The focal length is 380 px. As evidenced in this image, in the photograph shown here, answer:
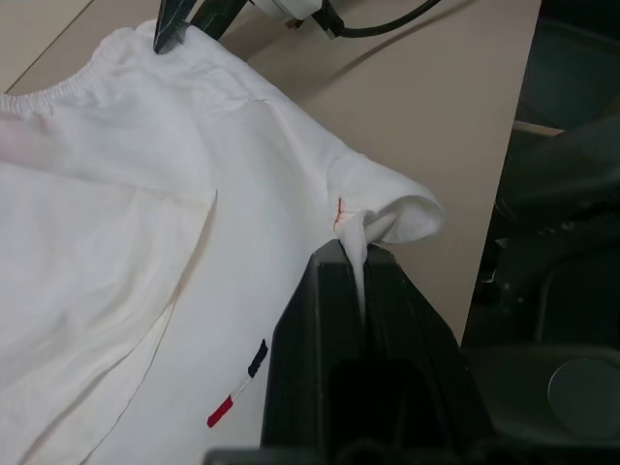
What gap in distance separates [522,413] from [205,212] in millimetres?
258

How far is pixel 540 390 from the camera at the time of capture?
257mm

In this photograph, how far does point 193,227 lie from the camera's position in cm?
17.6

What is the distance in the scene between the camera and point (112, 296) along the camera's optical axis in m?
0.173

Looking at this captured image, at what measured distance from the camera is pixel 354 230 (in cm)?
8.3

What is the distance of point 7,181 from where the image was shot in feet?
0.678

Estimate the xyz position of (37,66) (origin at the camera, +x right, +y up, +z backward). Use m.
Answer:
(-0.228, 0.140, -0.315)

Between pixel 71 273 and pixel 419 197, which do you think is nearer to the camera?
pixel 419 197

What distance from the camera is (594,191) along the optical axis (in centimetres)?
33.5

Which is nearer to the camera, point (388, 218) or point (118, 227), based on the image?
point (388, 218)

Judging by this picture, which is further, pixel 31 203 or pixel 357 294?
pixel 31 203

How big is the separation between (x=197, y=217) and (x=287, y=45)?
0.167m

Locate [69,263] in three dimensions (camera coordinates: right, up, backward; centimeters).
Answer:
(-11.7, -1.4, -18.4)

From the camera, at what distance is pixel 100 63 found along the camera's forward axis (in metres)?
0.253

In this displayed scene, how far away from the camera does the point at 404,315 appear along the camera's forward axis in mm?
67

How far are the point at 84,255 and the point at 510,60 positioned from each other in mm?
282

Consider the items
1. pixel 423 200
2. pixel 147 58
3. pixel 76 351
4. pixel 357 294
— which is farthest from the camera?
pixel 147 58

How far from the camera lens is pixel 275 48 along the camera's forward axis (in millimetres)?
275

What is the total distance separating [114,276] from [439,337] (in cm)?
15.9

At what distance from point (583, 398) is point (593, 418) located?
1.2 centimetres

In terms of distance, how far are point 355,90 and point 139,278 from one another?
6.85 inches

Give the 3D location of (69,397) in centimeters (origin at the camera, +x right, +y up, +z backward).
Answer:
(-10.4, -7.1, -16.3)

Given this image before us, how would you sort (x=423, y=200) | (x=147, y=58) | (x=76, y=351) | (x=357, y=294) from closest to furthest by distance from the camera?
(x=357, y=294)
(x=423, y=200)
(x=76, y=351)
(x=147, y=58)
